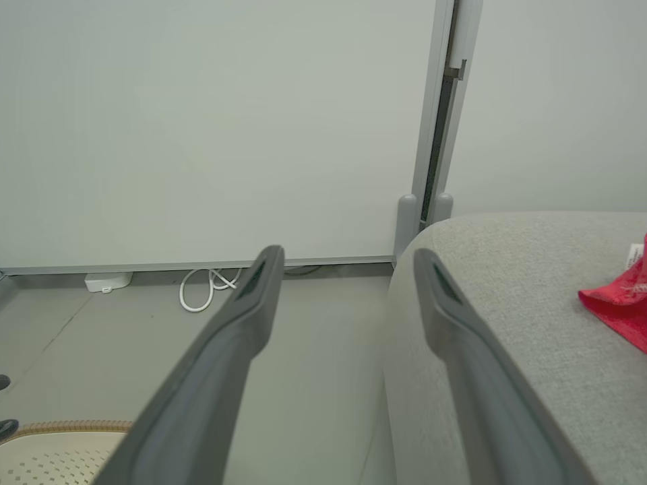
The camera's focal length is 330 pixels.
The z-distance from the camera to point (435, 456) is 23.9 cm.
The z-distance from the camera to point (621, 459) is 15.7 cm.
The z-distance from the camera to point (313, 42) is 53.5 cm.
The z-distance from the camera to point (637, 328) is 21.1 cm.
The z-distance from the camera to point (332, 171) is 66.1 cm.
The z-distance from the camera to point (122, 181) is 67.1 cm.
Along the camera's viewing axis, point (414, 221) is 72.6 cm out.
The distance of point (332, 171) from point (621, 459) is about 58.5 cm.
